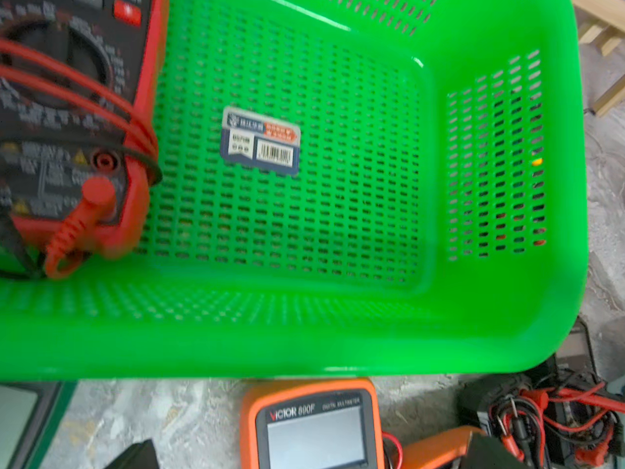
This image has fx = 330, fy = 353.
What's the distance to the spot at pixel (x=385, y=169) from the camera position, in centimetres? 26.6 cm, roughly.
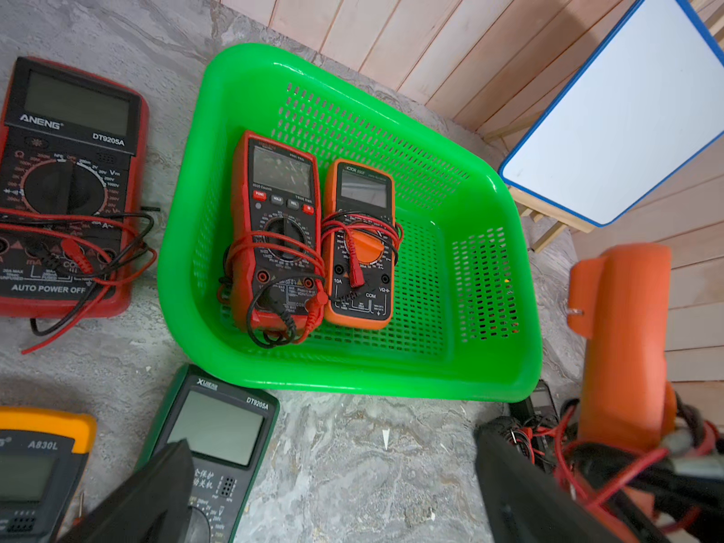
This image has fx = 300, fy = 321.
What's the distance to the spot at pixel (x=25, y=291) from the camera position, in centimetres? 17.1 cm, roughly.
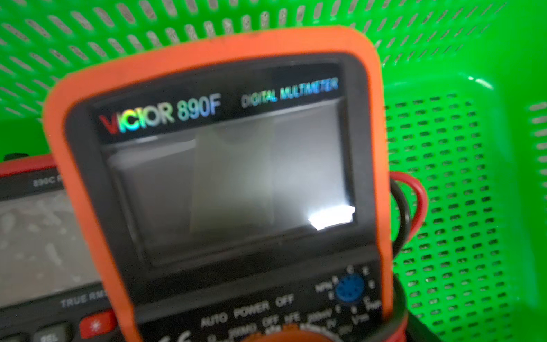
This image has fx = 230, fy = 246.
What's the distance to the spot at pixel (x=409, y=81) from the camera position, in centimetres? 14.3 cm, roughly.
